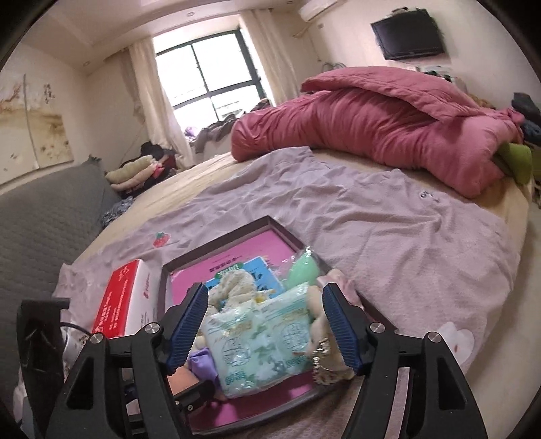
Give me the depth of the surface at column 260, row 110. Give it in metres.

1.088

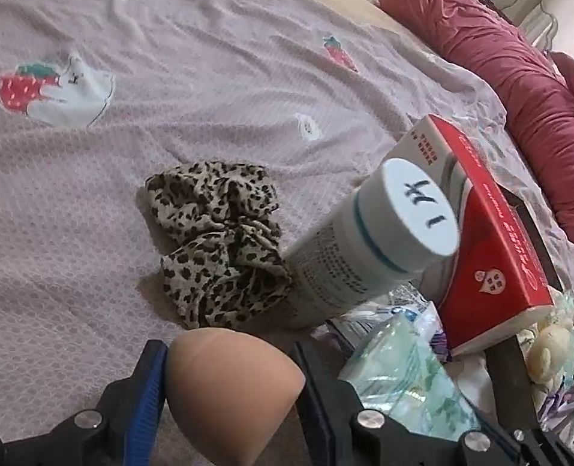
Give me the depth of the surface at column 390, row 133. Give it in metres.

0.410

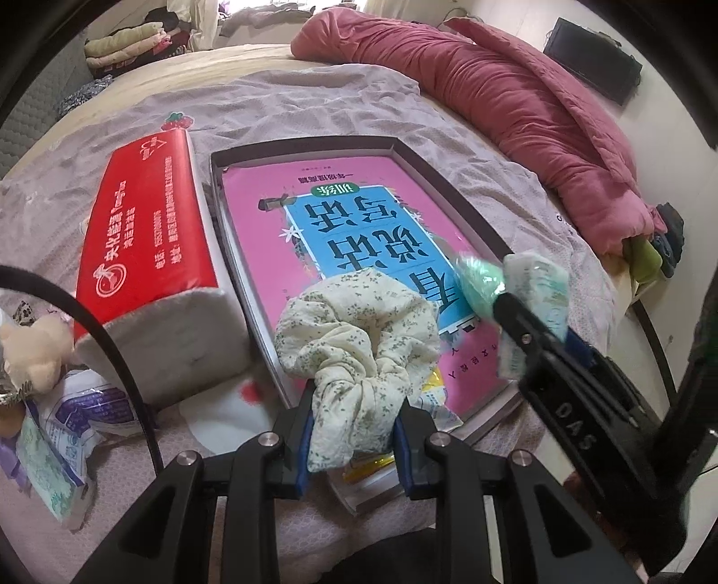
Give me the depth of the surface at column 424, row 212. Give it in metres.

0.267

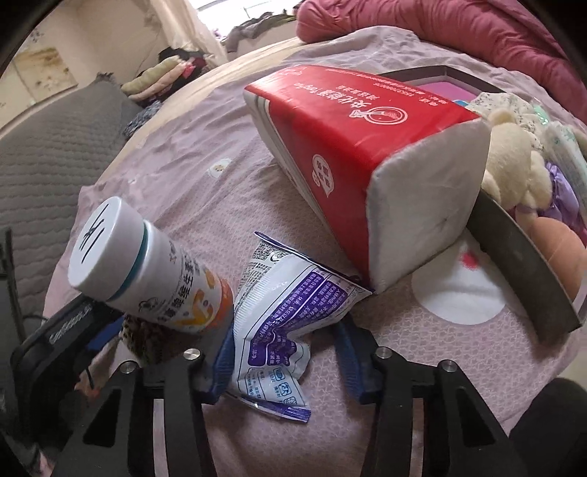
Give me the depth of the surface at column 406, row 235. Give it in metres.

0.081

